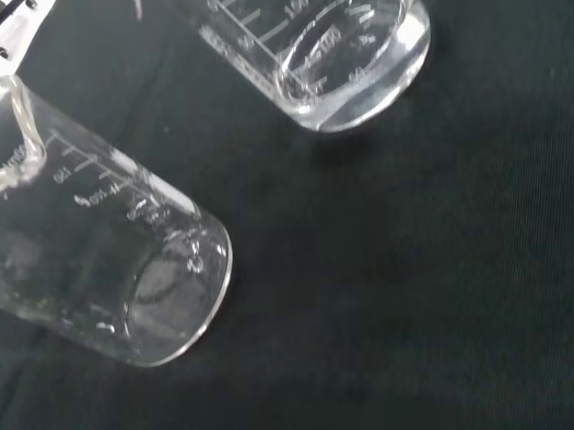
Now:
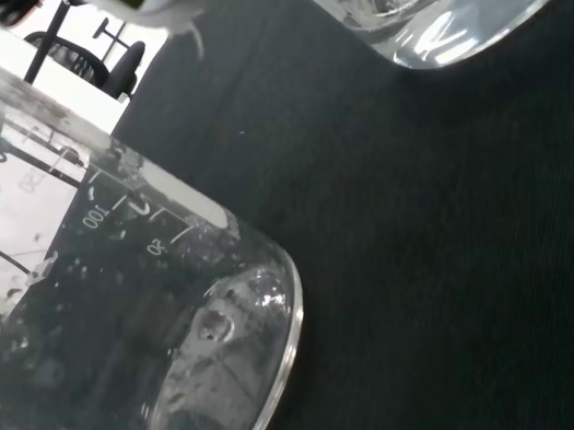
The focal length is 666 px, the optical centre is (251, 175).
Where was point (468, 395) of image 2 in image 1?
[322, 296]
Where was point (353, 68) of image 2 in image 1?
[254, 104]
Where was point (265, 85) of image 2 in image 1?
[181, 93]
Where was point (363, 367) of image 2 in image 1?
[270, 285]
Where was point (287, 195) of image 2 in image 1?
[211, 183]
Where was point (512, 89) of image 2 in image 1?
[348, 149]
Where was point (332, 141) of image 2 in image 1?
[242, 153]
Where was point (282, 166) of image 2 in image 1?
[205, 162]
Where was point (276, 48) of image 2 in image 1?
[187, 63]
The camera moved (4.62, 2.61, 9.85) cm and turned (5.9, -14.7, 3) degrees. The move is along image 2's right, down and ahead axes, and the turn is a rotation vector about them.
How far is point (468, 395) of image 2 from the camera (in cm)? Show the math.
Match in image 1: (322, 296)
Lens distortion: small
Corrected for the turn = (322, 296) rotated by (-5.9, 14.7, -3) degrees = (517, 370)
Disparity in x = 517 - 468 = 49 px
Pixels from centre = 517 - 251 = 266 px
Depth = (focal length × move right - pixels from centre × move ahead) / disparity = (666 × 4.62 - 266 × 9.85) / 49 = (3076.92 - 2620.1) / 49 = 456.82 / 49 = 9.3 cm
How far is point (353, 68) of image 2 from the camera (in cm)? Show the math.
Match in image 1: (254, 104)
Lens distortion: small
Corrected for the turn = (254, 104) rotated by (-5.9, 14.7, -3) degrees = (426, 167)
Disparity in y = 167 - 68 = 99 px
Pixels from centre = 167 - 175 = -8 px
Depth = (focal length × move down - pixels from centre × move ahead) / disparity = (666 × 2.61 - (-8) × 9.85) / 99 = (1738.26 - (-78.8)) / 99 = 1817.06 / 99 = 18.4 cm
